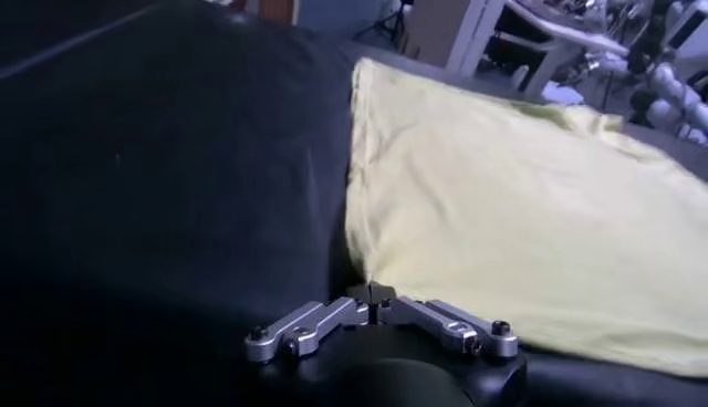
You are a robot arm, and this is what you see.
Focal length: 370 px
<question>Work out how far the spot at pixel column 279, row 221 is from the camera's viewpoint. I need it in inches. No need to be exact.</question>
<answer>Looks like 13 in.</answer>
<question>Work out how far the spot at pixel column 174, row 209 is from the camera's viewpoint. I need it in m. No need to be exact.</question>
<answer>0.30 m.</answer>
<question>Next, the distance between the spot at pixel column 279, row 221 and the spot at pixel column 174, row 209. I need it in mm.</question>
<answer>About 87 mm.</answer>
